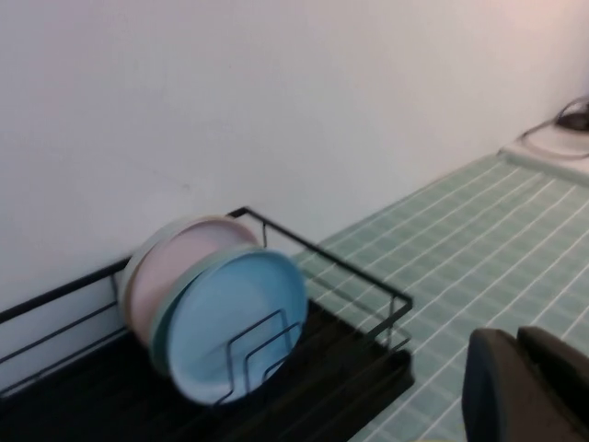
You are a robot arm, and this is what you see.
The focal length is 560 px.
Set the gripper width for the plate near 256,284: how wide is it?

About 6.9 in across.

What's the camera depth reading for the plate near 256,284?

It's roughly 24.1 in from the lens.

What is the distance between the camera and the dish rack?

About 25.1 in from the camera.

